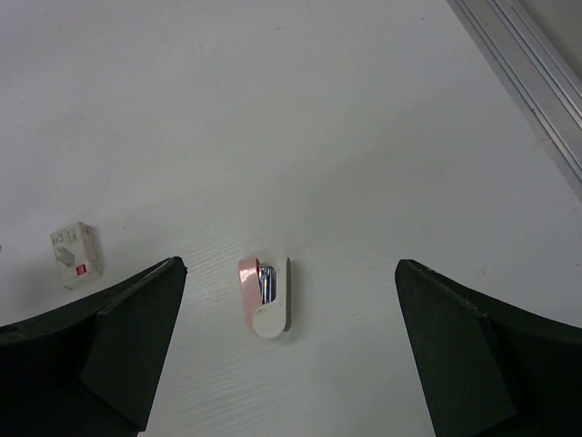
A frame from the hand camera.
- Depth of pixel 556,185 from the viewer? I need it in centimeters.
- 30.0 centimeters or so.
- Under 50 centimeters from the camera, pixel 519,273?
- yes
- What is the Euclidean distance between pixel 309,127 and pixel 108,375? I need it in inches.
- Just about 11.5 inches.
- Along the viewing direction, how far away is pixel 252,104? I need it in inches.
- It's 14.2 inches away.
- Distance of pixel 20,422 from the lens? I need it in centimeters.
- The depth is 6.5 centimeters.
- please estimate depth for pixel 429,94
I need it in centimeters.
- Close to 34.2 centimeters.
